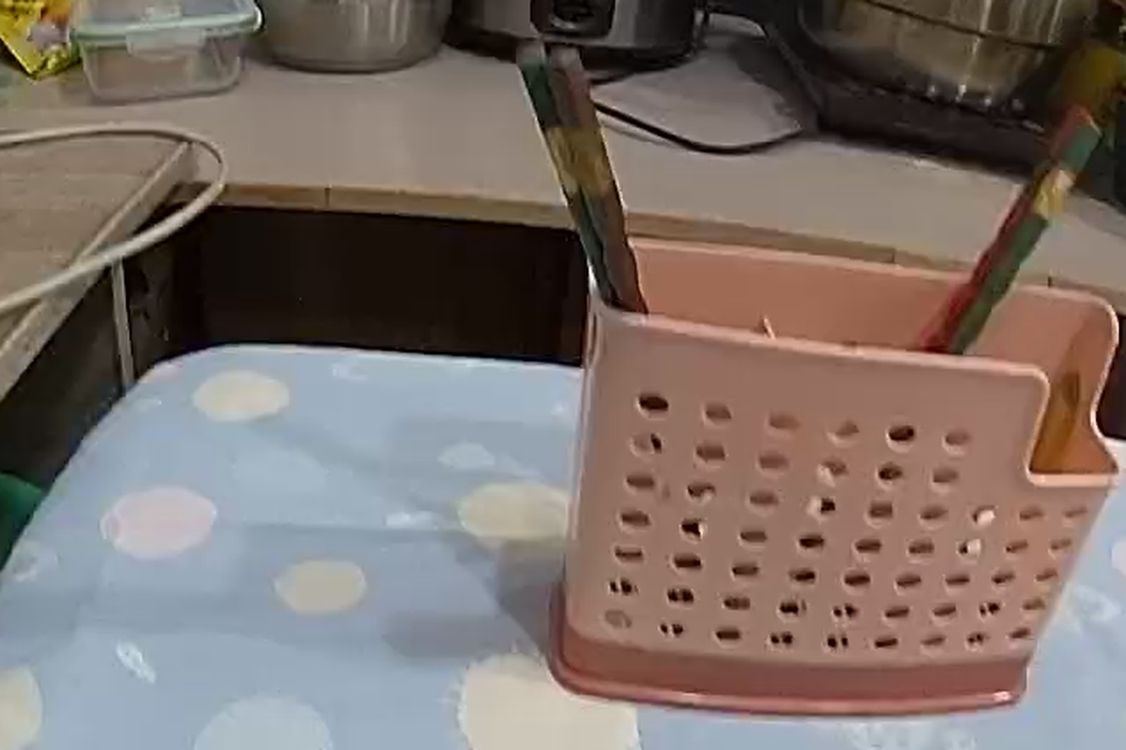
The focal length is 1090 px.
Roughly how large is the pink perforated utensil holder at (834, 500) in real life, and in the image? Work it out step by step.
Real size ≈ 15.8 cm
Edge pixels: (816, 713), (871, 264)
Size in the image = sqrt((871 - 816)^2 + (713 - 264)^2) = 452 px
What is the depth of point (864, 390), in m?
0.298
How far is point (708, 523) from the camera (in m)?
0.334
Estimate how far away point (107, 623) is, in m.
0.383
